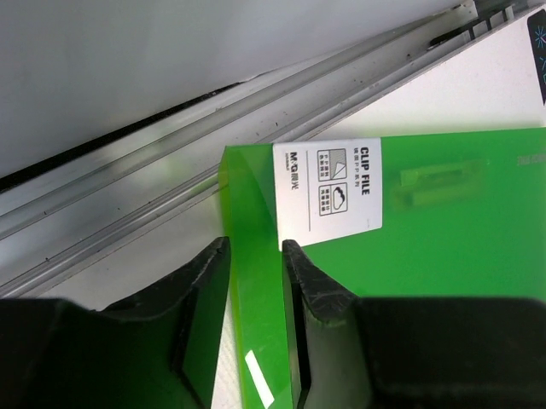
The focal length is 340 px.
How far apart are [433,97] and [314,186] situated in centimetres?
12.6

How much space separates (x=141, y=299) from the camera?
0.261ft

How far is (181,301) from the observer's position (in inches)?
3.01

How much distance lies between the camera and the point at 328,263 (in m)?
0.180

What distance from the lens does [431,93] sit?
0.740ft

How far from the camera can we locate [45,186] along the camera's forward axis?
0.132 metres

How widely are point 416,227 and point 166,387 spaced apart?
0.181 meters

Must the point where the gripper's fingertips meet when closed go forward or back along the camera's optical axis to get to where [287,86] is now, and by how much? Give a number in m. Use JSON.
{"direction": "forward", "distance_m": 0.033}

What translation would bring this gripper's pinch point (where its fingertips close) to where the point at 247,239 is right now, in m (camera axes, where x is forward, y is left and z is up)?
(0.010, 0.004, 0.002)

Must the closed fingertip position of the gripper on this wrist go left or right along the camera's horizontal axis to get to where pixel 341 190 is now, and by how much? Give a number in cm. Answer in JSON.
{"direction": "right", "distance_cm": 4.5}

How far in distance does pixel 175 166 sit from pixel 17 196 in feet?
0.202

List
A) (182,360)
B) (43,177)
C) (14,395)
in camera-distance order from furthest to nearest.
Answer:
(43,177), (182,360), (14,395)

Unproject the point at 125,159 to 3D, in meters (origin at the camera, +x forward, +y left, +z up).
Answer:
(0.145, 0.061, 0.021)

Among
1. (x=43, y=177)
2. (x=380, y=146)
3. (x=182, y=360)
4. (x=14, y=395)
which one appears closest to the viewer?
(x=14, y=395)

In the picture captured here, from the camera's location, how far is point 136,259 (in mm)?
142

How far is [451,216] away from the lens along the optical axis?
221 millimetres

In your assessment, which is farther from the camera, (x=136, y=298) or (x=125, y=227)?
(x=125, y=227)

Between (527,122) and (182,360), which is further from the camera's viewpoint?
(527,122)

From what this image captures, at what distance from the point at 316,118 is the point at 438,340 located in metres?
0.165

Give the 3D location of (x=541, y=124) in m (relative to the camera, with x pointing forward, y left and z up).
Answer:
(0.295, -0.244, 0.074)

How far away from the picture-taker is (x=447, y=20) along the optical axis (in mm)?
239

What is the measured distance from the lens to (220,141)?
0.536 feet

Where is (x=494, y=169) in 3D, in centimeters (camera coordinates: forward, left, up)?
(23.8, -16.4, 2.7)

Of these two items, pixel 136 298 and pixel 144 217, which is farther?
pixel 144 217

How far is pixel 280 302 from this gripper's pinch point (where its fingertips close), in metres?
0.040

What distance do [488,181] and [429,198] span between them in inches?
2.47

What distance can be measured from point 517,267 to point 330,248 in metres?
0.189
